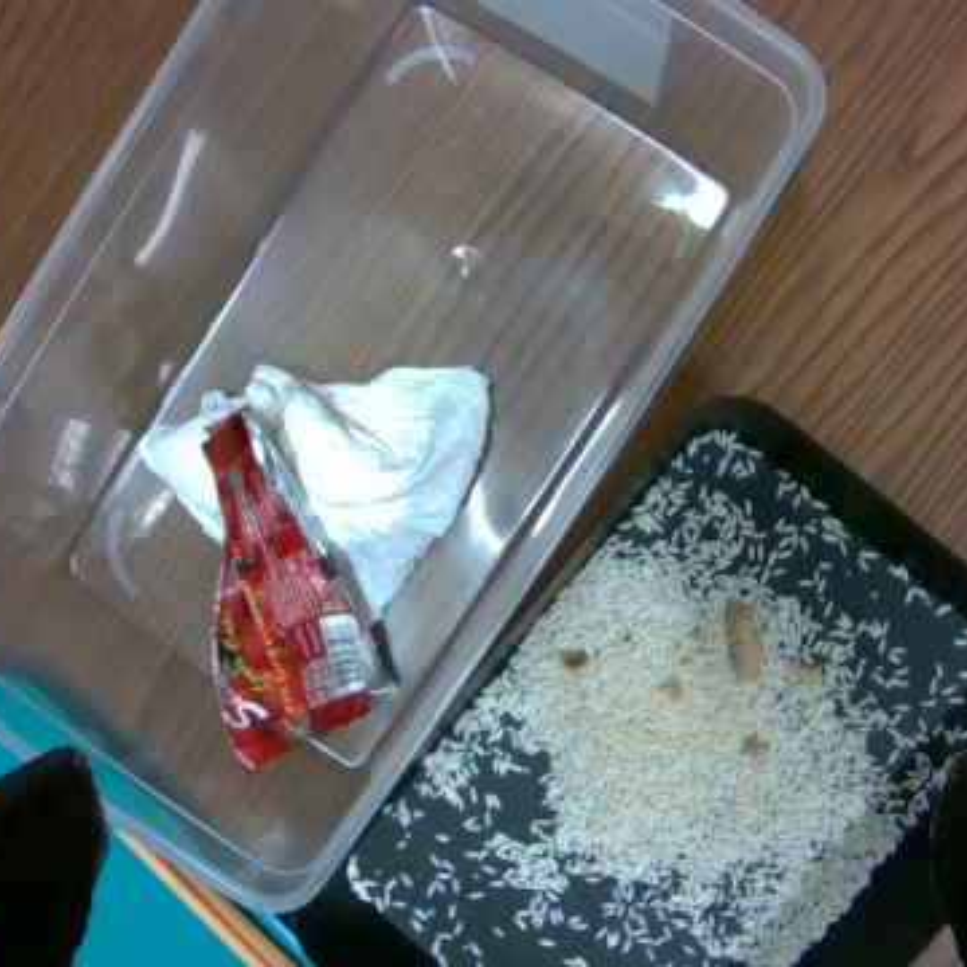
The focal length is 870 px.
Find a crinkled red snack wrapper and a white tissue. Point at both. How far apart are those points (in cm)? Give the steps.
Crinkled red snack wrapper: at (291, 643), depth ≈ 34.1 cm
White tissue: at (380, 439), depth ≈ 34.8 cm
Gap in the image plane ≈ 8.7 cm
Depth gap = 34.8 - 34.1 = 0.7 cm
Distance = √(gap in the image plane² + depth gap²) = √(8.7² + 0.7²) = 8.7 cm
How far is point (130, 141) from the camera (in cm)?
27.5
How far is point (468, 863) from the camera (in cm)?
36.3
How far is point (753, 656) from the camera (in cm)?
35.0
